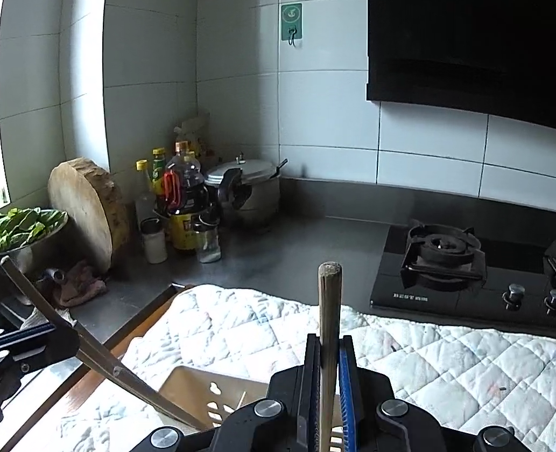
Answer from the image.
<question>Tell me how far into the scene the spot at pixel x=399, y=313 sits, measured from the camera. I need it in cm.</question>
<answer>roughly 58.1 centimeters</answer>
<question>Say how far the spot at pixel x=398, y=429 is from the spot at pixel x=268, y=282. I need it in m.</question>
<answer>roughly 0.658 meters</answer>
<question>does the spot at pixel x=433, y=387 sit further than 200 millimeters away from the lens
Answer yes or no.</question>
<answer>yes</answer>
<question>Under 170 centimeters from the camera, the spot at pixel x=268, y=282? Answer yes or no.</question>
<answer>yes</answer>
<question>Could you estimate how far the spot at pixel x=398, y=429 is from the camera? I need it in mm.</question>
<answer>roughly 64 millimeters</answer>
